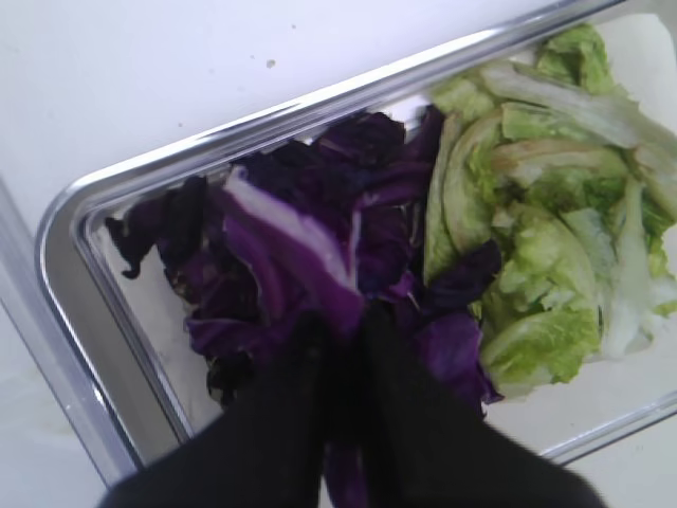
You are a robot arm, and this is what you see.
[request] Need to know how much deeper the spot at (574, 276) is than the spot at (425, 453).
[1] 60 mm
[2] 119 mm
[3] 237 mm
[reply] 2
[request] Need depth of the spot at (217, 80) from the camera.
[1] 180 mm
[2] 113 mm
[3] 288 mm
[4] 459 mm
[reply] 1
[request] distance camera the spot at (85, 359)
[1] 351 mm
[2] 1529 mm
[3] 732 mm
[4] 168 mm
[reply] 4
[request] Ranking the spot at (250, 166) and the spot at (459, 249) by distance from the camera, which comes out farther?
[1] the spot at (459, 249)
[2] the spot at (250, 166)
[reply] 1
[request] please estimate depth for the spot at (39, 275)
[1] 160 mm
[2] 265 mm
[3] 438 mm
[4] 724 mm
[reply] 1
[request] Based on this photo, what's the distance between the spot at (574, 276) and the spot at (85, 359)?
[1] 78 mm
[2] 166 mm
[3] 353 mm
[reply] 2
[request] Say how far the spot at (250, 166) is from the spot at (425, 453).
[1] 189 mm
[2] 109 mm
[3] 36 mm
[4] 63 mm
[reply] 2
